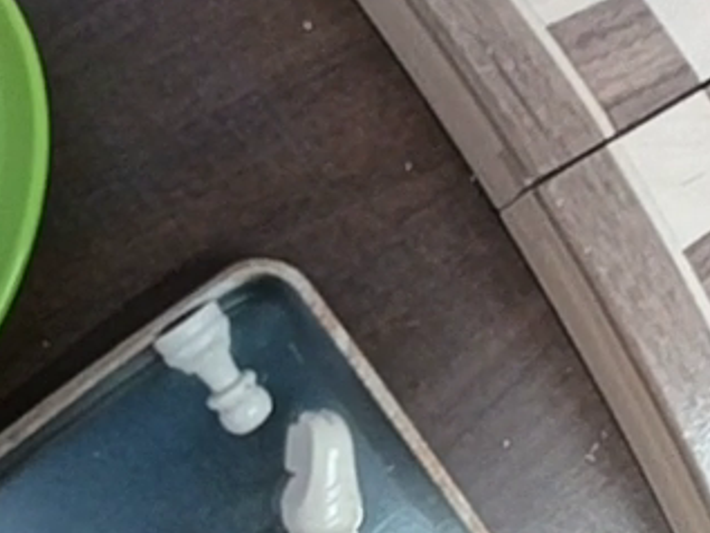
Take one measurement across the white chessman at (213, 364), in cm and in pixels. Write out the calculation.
Physical size ≈ 2.8 cm
Edge pixels: (182, 320), (258, 426)
Size in pixels = √((258 − 182)² + (426 − 320)²) = 130 px
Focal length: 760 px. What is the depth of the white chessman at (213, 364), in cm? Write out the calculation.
Distance = focal length × physical size / size in pixels = 760 × 2.8 / 130 = 16.4 cm
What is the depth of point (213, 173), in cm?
17.2
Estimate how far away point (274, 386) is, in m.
0.17
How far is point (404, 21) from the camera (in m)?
0.16
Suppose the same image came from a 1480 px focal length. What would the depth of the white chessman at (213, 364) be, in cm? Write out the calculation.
Distance = focal length × physical size / size in pixels = 1480 × 2.8 / 130 = 31.9 cm
